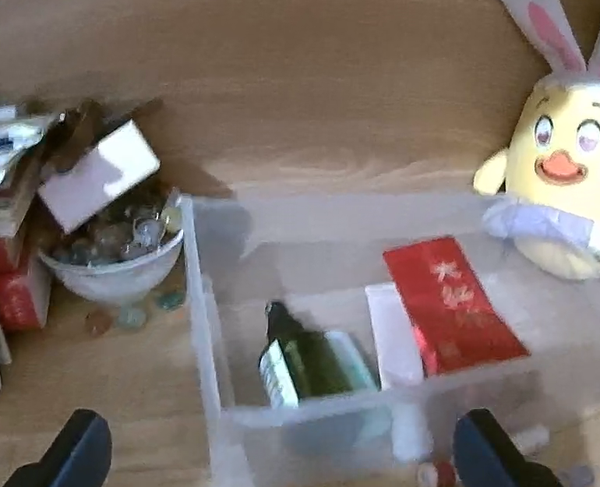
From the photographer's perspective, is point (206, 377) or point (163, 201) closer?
point (206, 377)

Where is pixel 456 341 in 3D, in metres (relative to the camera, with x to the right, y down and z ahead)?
(0.092, 0.056, 0.265)

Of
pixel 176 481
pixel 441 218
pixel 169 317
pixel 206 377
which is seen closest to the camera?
pixel 206 377

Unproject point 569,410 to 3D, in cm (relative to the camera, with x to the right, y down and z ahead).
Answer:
(17.0, 10.0, 25.2)

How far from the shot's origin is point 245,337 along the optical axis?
0.989 feet

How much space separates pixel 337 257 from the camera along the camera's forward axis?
0.334 meters

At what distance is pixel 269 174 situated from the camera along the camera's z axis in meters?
0.390

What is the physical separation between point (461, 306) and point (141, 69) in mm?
271

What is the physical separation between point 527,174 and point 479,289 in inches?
5.60

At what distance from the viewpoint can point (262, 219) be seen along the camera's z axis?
0.302 m

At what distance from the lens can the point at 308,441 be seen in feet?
0.596

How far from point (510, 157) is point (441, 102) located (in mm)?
82

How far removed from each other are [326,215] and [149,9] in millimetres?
189

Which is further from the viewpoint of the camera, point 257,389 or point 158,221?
point 158,221

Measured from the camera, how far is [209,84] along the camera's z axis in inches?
13.21

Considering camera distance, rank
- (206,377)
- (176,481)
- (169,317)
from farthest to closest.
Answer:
1. (169,317)
2. (176,481)
3. (206,377)

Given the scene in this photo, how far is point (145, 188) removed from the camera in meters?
0.330

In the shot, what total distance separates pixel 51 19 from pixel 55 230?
0.147 metres

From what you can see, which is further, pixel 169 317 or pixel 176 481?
pixel 169 317

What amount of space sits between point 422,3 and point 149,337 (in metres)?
0.327

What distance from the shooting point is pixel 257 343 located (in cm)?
29.9

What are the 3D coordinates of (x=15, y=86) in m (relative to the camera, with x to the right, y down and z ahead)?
(-0.199, -0.116, 0.284)

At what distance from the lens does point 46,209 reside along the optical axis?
27.4cm
